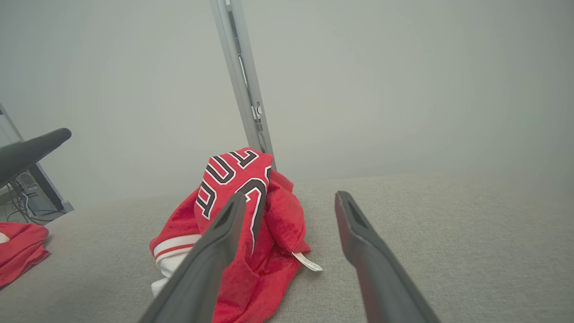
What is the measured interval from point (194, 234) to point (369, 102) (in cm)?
55.9

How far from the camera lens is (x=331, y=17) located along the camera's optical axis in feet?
1.755

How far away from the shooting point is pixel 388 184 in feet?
1.279

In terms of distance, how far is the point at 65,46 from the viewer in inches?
26.11

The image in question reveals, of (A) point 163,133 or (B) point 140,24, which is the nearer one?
(B) point 140,24

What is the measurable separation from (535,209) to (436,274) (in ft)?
0.646

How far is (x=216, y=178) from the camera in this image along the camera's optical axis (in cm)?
24.4

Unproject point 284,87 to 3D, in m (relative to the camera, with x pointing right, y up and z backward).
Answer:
(-0.006, 0.262, -0.631)

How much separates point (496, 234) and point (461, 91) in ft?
1.544

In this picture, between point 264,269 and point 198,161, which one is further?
point 198,161

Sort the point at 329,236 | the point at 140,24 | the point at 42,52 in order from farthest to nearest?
the point at 42,52, the point at 140,24, the point at 329,236

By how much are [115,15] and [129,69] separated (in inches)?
5.63

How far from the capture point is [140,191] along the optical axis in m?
0.890

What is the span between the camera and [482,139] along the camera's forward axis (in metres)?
0.592

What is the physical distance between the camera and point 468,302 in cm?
18.3

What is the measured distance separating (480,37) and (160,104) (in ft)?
2.923

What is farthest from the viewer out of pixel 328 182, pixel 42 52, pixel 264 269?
pixel 42 52

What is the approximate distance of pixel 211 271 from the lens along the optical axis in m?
0.069

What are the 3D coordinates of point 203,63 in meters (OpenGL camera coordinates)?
(-0.237, 0.332, -0.627)

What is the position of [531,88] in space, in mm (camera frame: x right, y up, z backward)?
(607, 226, -515)

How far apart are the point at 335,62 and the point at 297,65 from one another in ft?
0.325

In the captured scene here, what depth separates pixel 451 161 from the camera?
2.082 ft

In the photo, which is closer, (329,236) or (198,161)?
(329,236)
